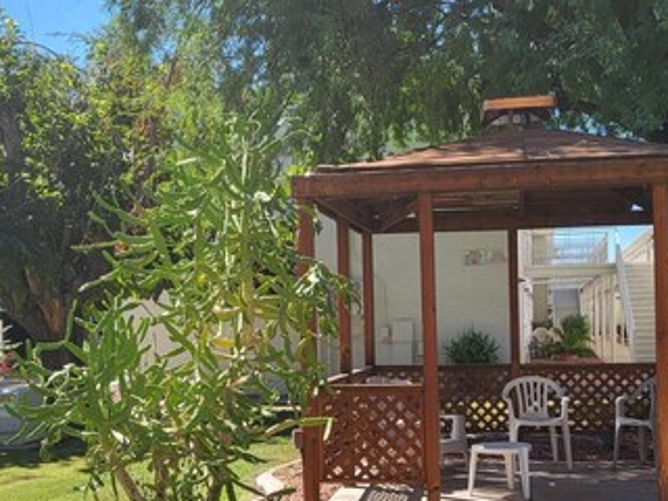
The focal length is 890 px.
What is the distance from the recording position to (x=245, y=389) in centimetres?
575

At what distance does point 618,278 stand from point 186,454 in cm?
1535

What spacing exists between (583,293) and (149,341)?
22.1 m

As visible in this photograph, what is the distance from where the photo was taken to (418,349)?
1627cm

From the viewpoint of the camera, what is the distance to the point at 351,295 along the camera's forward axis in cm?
633

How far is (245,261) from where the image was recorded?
5.70 m

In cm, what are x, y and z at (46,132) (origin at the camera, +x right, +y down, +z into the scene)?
(-456, -186, 1463)

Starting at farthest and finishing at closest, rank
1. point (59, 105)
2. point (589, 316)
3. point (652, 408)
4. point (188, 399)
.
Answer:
point (589, 316), point (59, 105), point (652, 408), point (188, 399)

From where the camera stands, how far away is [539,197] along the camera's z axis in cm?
904

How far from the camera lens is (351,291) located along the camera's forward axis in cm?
639

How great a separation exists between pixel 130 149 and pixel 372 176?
9.49 m

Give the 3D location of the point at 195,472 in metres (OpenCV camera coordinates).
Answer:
(-0.87, 1.40, 5.56)

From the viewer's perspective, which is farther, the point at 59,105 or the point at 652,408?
the point at 59,105

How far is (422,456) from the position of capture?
6.54 metres

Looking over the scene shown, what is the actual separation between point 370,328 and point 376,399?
9.12 feet

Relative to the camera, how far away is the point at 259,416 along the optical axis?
5752 millimetres

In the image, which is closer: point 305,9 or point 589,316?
point 305,9

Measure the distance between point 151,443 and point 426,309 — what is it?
7.52 ft

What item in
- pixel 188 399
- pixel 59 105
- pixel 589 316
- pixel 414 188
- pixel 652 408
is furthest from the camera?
pixel 589 316

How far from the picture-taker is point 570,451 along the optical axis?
9.20m

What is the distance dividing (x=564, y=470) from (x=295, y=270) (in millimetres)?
3975

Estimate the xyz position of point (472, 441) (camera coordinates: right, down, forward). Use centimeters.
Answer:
(152, 209, 958)

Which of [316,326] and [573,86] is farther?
[573,86]
